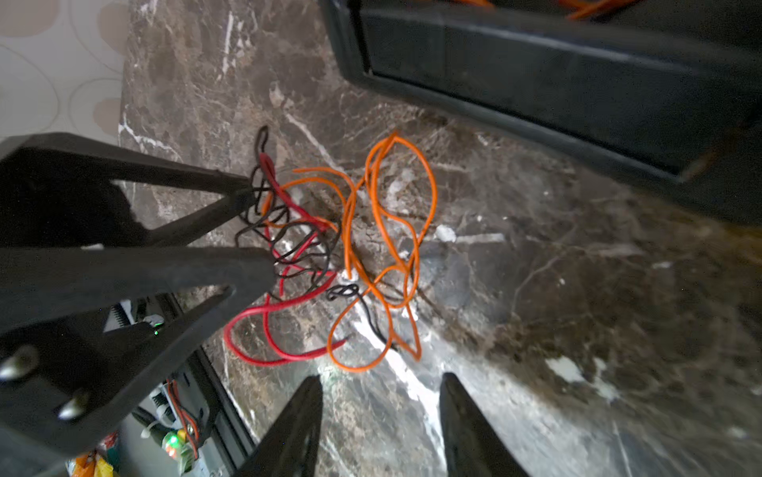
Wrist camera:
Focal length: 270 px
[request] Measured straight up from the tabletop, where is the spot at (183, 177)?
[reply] around 5.6 cm
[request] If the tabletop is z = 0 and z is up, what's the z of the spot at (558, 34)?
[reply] around 4.5 cm
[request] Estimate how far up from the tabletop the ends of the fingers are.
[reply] around 3.9 cm
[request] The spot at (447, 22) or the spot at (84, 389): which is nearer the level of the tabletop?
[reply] the spot at (447, 22)
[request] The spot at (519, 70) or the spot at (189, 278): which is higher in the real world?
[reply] the spot at (189, 278)
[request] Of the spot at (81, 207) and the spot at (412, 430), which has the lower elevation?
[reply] the spot at (412, 430)
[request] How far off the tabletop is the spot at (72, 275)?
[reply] around 10.1 cm
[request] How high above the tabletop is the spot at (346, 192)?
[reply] around 0.0 cm
